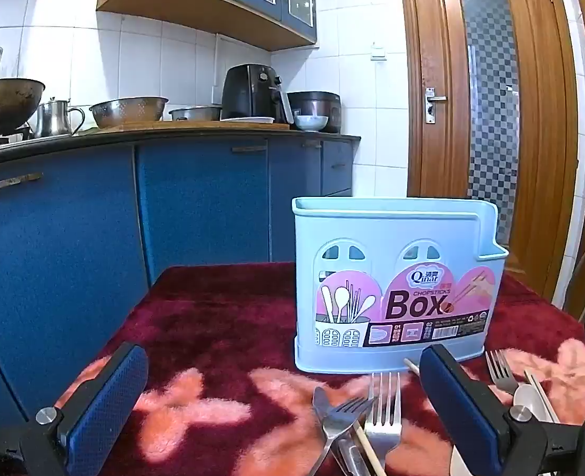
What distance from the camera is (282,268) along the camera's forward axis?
49.8 centimetres

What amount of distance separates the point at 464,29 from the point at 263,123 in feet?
3.889

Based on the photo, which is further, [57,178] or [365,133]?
[365,133]

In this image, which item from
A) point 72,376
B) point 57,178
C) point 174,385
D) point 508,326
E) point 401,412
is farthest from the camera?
point 72,376

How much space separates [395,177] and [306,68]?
779mm

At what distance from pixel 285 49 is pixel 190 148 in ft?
4.334

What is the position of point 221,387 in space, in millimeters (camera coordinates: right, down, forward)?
(-57, 119, 236)

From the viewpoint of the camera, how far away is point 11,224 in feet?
1.231

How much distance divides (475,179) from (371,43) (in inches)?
33.92

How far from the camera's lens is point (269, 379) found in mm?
250

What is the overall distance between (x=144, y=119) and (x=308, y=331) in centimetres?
70.9

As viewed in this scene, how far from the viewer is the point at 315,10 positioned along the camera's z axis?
1495 millimetres

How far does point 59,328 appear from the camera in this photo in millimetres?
467

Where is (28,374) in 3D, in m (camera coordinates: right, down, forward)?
(-0.478, 0.239, 0.400)

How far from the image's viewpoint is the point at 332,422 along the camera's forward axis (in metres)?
0.186

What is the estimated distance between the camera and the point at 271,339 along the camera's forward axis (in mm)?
315

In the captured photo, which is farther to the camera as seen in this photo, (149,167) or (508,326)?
(149,167)

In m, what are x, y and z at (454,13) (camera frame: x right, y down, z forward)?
(0.802, -1.121, 1.172)

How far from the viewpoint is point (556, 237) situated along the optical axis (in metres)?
1.187

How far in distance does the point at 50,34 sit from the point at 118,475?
118.8 cm

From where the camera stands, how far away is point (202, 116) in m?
1.077

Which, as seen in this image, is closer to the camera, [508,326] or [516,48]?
[508,326]

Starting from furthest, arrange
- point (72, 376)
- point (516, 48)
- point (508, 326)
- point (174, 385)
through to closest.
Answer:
point (516, 48)
point (72, 376)
point (508, 326)
point (174, 385)
